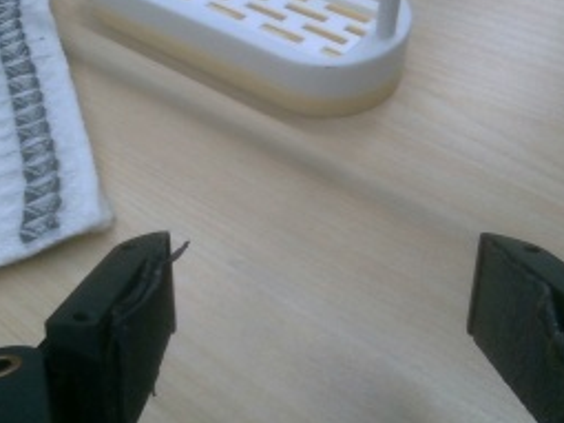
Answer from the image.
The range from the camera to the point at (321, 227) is 0.162 m.
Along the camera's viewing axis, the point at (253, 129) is 0.191 m out.
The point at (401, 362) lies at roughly 0.135 m from the camera.
